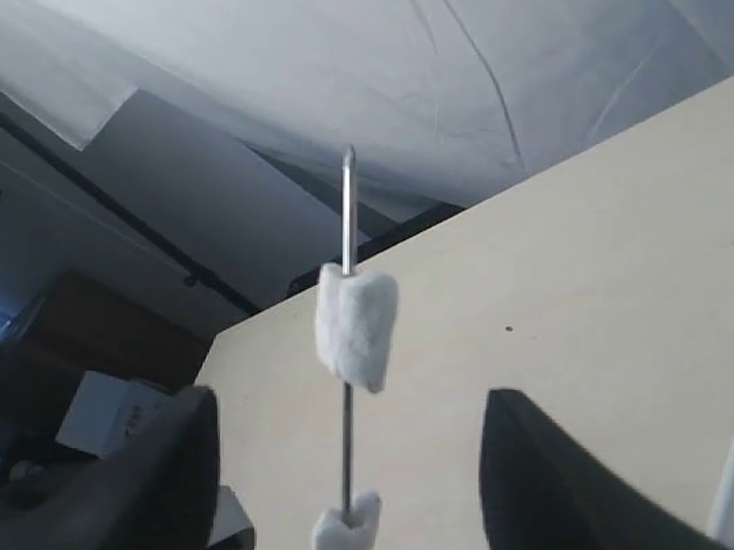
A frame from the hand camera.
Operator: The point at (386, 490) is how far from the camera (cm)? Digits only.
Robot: 56.7
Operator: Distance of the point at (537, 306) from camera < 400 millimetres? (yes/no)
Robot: no
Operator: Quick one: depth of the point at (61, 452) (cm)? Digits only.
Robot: 186.4
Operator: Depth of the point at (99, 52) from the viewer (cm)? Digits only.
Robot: 96.8
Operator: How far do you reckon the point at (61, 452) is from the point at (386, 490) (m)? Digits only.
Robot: 1.587
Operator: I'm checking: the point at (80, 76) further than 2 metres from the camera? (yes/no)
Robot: no
